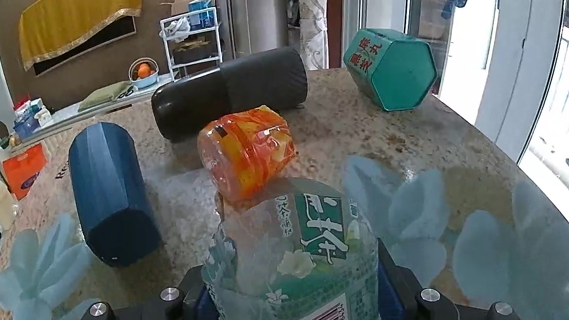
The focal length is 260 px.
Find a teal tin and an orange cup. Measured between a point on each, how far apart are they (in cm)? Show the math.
Teal tin: pixel (390, 68), depth ~ 29.5 cm
Orange cup: pixel (247, 153), depth ~ 17.8 cm
Offset across the image ~ 18.7 cm
Depth offset = 29.5 - 17.8 = 11.7 cm
Straight-line distance = sqrt(offset across the image**2 + depth offset**2) = sqrt(18.7**2 + 11.7**2) = 22.1 cm
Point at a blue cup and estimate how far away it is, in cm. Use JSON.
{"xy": [111, 195], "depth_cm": 14.4}
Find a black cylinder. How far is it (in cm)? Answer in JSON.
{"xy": [230, 96], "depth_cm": 26.9}
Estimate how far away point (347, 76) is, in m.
0.439
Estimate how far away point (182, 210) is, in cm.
20.9
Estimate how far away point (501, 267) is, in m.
0.153
